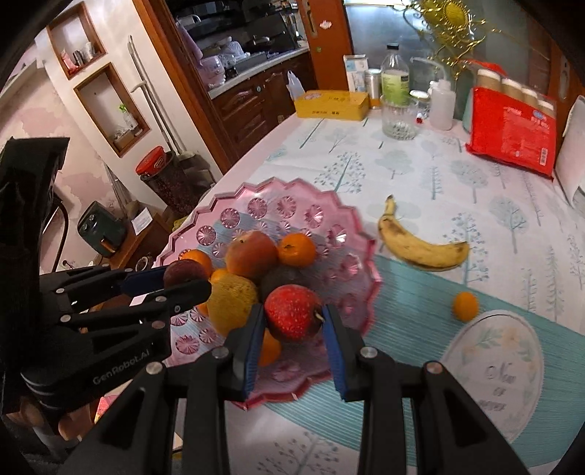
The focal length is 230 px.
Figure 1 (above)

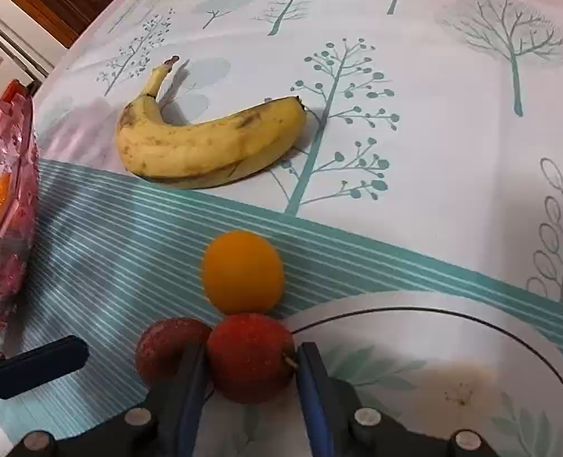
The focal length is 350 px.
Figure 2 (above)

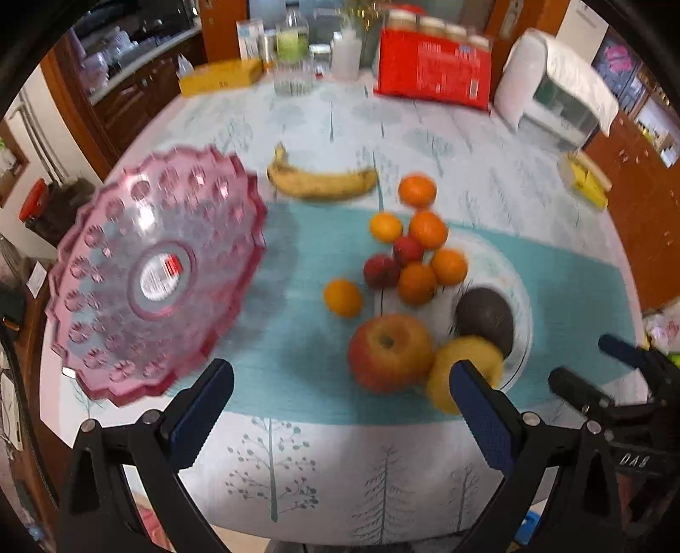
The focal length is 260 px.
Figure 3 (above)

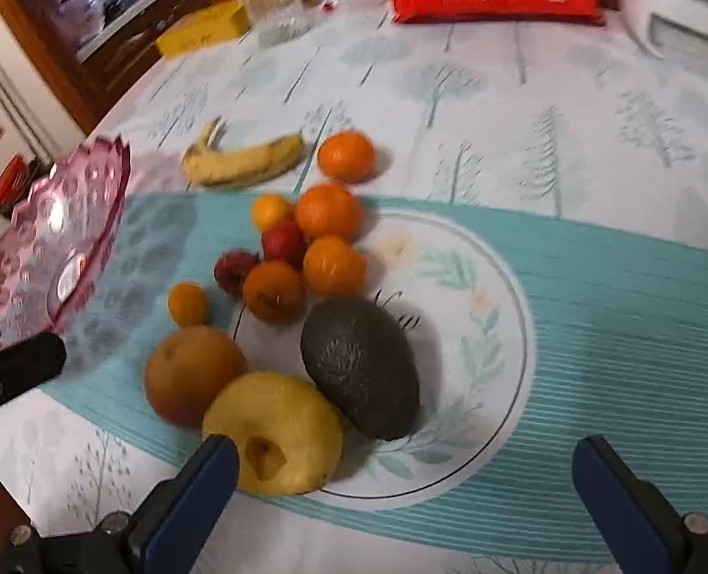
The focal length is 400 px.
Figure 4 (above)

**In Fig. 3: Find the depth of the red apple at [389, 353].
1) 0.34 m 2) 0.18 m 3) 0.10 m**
2

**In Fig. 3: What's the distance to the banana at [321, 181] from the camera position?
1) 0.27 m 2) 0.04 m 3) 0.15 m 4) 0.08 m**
1

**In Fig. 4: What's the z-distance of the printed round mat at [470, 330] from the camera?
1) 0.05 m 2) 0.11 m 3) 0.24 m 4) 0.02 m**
3

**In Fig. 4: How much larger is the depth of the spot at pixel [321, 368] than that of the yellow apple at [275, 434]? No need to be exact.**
0.03 m

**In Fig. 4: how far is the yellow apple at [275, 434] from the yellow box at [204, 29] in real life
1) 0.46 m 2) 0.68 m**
2

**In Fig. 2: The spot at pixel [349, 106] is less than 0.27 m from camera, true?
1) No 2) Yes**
2

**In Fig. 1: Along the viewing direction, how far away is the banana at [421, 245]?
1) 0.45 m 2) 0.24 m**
2

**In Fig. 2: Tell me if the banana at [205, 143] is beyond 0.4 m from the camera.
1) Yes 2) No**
2

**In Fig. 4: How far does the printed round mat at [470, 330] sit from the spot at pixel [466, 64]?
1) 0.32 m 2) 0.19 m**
1

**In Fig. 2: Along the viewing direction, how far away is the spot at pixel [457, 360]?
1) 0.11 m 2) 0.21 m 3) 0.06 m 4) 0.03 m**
1

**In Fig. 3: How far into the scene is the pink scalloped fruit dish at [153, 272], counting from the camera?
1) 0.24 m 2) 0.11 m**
1

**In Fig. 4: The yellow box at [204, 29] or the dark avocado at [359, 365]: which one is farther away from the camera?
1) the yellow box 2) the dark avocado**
1

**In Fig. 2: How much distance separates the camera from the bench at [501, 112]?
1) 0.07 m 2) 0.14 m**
2

